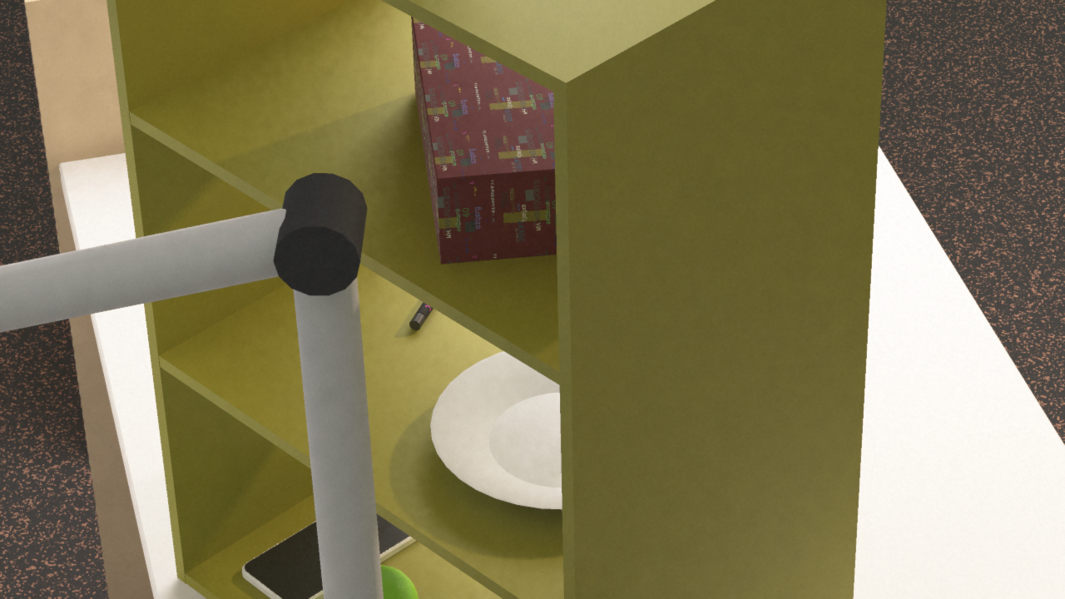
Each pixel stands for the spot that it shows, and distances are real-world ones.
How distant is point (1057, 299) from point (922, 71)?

around 0.57 m

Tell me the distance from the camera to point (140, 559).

around 3.19 m

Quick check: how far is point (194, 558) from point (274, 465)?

around 0.10 m

